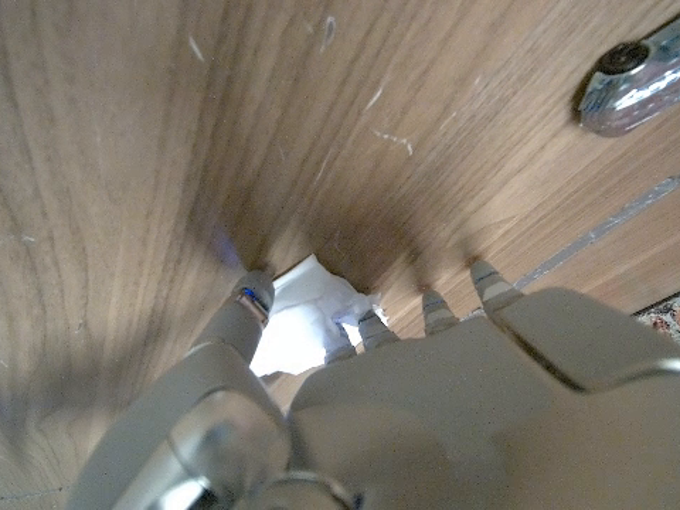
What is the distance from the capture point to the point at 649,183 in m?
0.172

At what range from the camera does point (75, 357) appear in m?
0.174

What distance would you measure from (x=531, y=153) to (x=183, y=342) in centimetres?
20.2

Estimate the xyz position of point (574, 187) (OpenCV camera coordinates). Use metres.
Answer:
(0.118, -0.031, 0.160)

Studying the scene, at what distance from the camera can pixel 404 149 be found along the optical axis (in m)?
0.121

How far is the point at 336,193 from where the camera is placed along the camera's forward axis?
0.424 ft

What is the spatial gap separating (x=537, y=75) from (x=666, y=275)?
0.290 metres

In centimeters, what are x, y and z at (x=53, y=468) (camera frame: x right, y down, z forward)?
(-27.8, 19.0, 30.1)

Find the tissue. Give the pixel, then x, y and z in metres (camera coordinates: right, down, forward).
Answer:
[306,319], at (-0.017, 0.031, 0.161)

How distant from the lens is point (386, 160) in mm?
123

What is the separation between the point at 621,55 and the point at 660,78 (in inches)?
0.57

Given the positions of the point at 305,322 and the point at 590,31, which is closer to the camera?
the point at 590,31

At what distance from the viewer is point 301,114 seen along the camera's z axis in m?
0.102

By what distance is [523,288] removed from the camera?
23.4 cm

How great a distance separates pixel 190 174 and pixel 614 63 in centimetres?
14.8

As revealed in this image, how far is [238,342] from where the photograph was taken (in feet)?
0.326

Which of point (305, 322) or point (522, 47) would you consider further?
point (305, 322)
